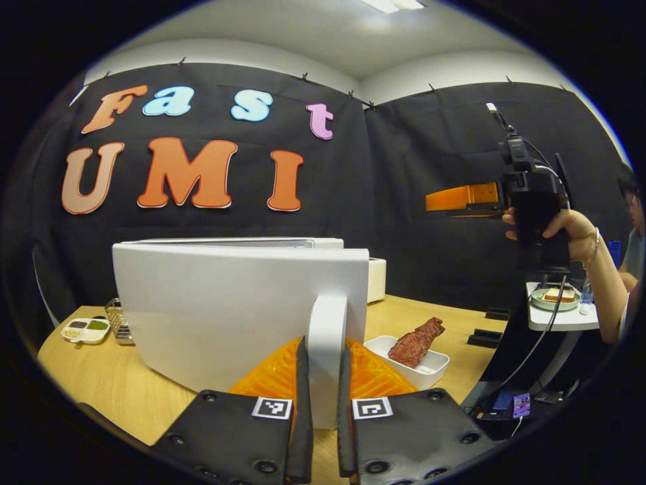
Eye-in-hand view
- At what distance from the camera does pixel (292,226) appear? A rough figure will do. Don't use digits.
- nine hundred twenty-three millimetres
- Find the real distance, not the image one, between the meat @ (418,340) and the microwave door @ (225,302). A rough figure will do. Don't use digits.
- three hundred millimetres
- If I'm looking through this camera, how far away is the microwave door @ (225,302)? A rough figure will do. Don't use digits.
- one hundred twenty-six millimetres
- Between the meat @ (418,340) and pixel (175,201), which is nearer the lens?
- the meat @ (418,340)
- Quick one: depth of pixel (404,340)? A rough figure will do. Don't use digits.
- two hundred ninety-eight millimetres
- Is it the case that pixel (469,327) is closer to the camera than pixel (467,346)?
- no
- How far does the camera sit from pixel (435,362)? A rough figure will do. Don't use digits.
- two hundred sixty-seven millimetres
